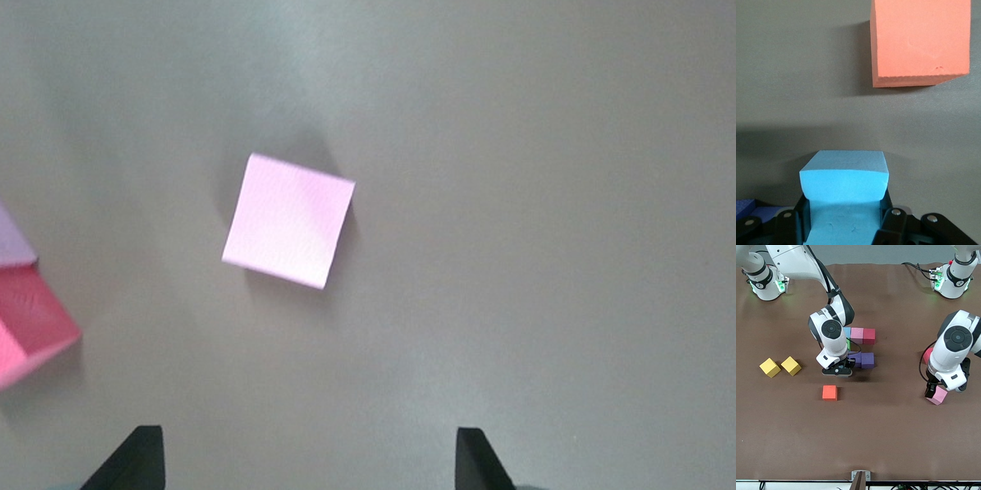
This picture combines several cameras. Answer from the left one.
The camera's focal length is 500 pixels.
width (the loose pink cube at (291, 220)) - 60 millimeters
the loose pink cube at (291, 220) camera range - 274 millimeters
